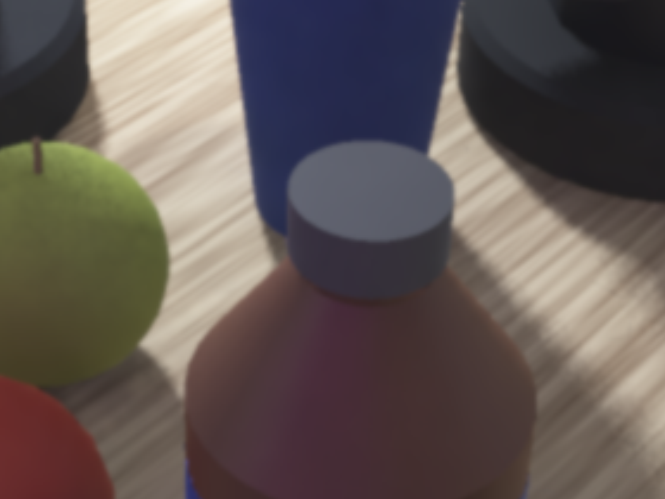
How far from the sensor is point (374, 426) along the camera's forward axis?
35.2cm

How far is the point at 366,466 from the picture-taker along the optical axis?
35.3 centimetres

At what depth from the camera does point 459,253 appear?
1.937 ft

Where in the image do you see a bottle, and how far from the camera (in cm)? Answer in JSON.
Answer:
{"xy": [355, 478], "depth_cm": 35.3}

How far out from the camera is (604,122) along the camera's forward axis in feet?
1.955

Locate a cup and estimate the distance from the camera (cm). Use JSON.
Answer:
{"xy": [340, 29], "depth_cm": 53.1}

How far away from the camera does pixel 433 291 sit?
356 millimetres
